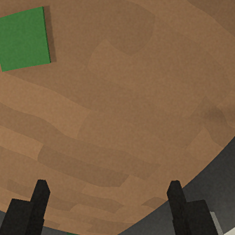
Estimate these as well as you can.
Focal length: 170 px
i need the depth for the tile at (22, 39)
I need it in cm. About 16.4 centimetres.
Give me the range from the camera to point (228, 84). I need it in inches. About 8.7 inches.
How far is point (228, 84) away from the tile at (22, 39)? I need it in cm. About 28.4 centimetres.
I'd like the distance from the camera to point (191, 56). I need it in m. About 0.198 metres.
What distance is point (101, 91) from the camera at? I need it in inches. About 8.4 inches.
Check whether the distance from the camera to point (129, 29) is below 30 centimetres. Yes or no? Yes.
